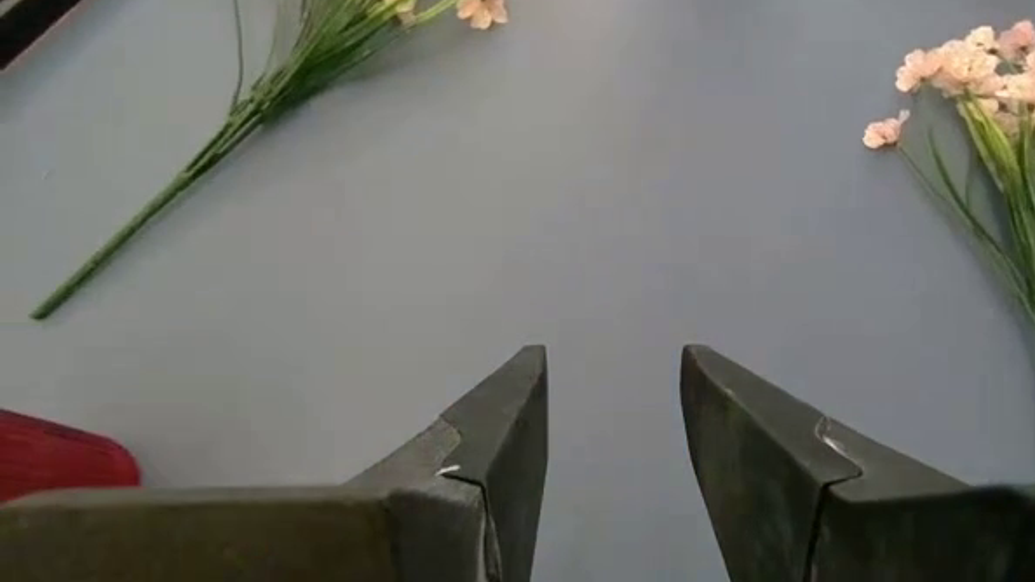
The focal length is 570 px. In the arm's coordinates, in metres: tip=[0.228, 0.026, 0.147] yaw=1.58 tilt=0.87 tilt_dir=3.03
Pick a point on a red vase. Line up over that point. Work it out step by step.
Red vase: pixel (51, 453)
Going straight down, the gripper lands at: (538, 491)
Gap right in the image ≈ -0.159 m
Gap up in the image ≈ -0.001 m
Image right, in the arm's axes = (cos(yaw), sin(yaw)) = (cos(1.58), sin(1.58)) = (-0.009, 1.000)
Image up, in the arm's axes = (-sin(yaw), cos(yaw)) = (-1.000, -0.009)
Move = gap right · image right + gap up · image up = -0.159 · (-0.009, 1.000) + (-0.001) · (-1.000, -0.009) = (0.002, -0.159) m
Goal = tip + move = (0.228, 0.026) + (0.002, -0.159) = (0.230, -0.133) m
Length of the move = √(0.002² + (-0.159)²) = 0.159 m
Lined up before moving (within 0.02 m)? 0.159 ≥ 0.02, so no
